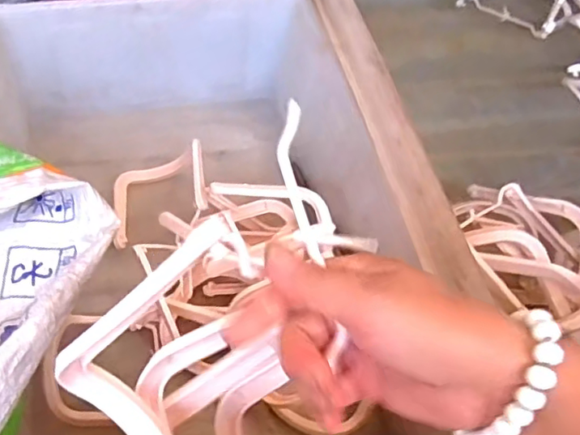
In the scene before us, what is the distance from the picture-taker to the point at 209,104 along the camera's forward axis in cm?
113.1

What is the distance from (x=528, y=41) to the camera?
1187mm

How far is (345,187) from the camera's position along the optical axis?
0.90 meters

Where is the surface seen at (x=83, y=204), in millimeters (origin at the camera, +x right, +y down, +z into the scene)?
(-225, -15, 585)

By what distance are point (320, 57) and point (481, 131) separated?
348 mm

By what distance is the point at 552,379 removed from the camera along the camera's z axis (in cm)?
25.7

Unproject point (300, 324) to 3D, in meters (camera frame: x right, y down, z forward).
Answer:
(0.004, 0.056, 0.295)

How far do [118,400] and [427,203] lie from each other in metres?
0.49

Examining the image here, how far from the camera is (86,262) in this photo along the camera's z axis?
53.3 centimetres

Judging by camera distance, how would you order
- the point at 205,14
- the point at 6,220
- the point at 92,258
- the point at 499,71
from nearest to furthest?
the point at 92,258
the point at 6,220
the point at 205,14
the point at 499,71

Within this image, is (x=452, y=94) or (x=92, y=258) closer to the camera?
(x=92, y=258)

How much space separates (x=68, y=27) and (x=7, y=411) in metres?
0.69

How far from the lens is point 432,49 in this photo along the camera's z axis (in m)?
1.20

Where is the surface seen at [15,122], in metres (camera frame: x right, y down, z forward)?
(-0.470, -0.164, 0.913)

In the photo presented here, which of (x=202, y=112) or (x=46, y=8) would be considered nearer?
(x=46, y=8)

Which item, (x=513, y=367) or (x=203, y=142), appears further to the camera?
(x=203, y=142)

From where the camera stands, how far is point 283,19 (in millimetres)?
1072

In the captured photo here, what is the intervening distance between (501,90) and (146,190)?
0.67 meters

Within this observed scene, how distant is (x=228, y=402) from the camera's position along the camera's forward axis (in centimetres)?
44.1

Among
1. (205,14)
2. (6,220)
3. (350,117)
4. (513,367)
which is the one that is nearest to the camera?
(513,367)

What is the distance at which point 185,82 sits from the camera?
1.09 metres

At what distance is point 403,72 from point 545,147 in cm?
29.3

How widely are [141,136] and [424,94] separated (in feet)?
1.81
